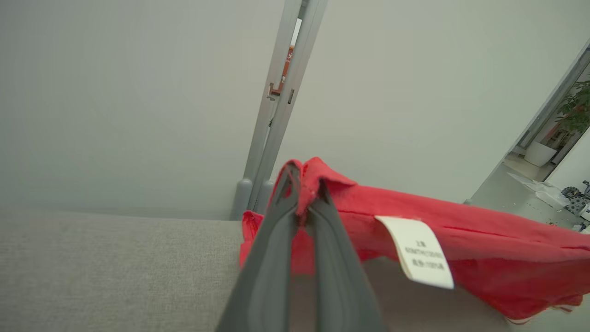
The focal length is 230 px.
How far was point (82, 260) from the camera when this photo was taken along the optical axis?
0.203m

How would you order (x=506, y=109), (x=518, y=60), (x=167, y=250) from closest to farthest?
1. (x=167, y=250)
2. (x=518, y=60)
3. (x=506, y=109)

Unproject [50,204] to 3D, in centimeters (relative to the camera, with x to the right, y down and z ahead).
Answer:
(-56.6, 10.7, 49.2)

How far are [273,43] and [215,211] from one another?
454mm

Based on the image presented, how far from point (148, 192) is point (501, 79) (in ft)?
3.357

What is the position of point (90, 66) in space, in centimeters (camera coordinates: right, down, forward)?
(-37.1, -16.9, 39.2)

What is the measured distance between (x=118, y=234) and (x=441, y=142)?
2.679 feet

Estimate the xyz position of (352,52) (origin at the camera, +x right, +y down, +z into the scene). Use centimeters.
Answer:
(13.0, -24.0, 50.3)

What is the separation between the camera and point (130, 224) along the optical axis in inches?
10.33

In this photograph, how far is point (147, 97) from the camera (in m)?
0.445

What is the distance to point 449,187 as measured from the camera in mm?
832

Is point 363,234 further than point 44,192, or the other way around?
point 44,192

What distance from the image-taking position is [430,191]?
80.9 centimetres

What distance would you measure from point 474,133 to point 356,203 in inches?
32.86

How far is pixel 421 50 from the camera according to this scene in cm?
53.9

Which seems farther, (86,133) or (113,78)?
(86,133)

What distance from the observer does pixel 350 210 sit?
112 millimetres

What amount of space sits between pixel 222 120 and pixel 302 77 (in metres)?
0.204

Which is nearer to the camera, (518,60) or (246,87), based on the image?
(246,87)

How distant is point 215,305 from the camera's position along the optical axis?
0.675 feet

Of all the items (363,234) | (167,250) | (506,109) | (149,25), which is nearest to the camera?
(363,234)

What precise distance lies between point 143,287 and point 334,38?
51.9cm

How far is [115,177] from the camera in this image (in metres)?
0.506
